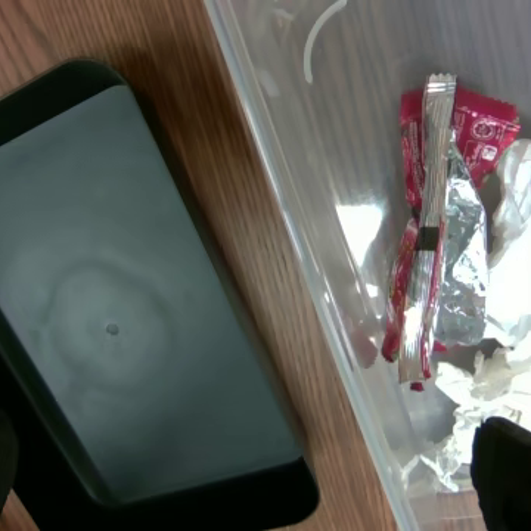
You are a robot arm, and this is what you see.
Operator: State the lateral offset of the tub at (334,252) with respect to the gripper tips. In cm, please. Roughly is fine.
Robot: It comes to 5 centimetres to the right.
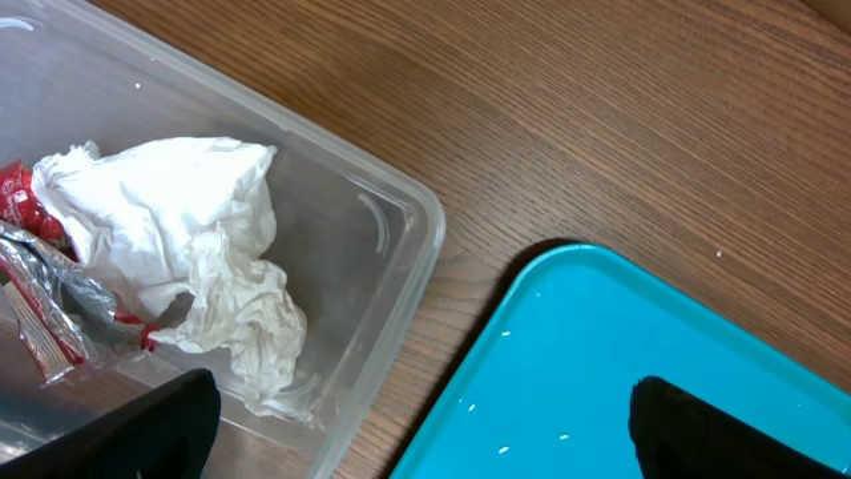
Operator: State the lateral offset of the red wrapper at (20,200) with respect to the gripper tips. In cm, please. Roughly is fine.
Robot: It comes to 22 centimetres to the left.
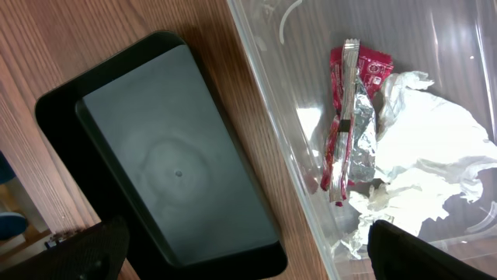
Operator: State the lateral offset of the red foil-lined wrapper with respect to the gripper tips. In cm, please. Roughly is fine.
Robot: It comes to 8 centimetres to the right.
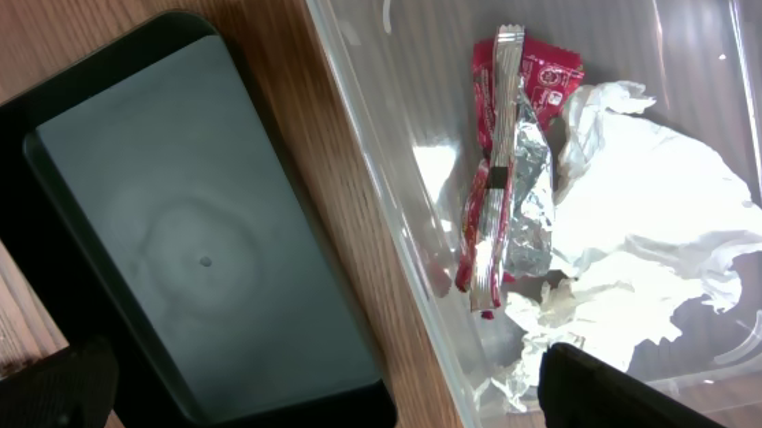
Operator: State the lateral offset of the red wrapper at (549,77) with respect to the gripper tips. In cm, please. Roughly is fine.
Robot: It comes to 10 centimetres to the right.
